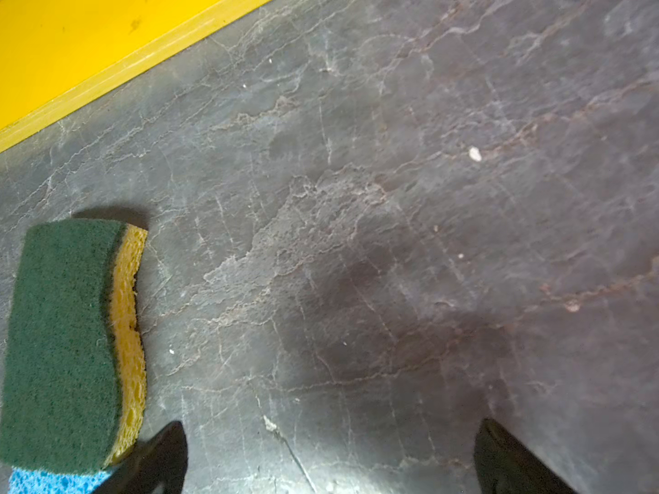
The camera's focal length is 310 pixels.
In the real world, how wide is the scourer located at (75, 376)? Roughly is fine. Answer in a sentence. The real-world width of the scourer located at (75, 376) is close to 68 millimeters.
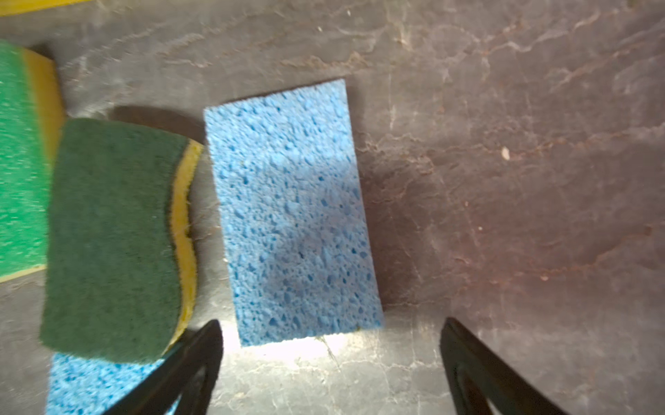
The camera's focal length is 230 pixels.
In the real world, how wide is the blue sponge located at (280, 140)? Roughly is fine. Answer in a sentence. The real-world width of the blue sponge located at (280, 140) is close to 72 millimeters.
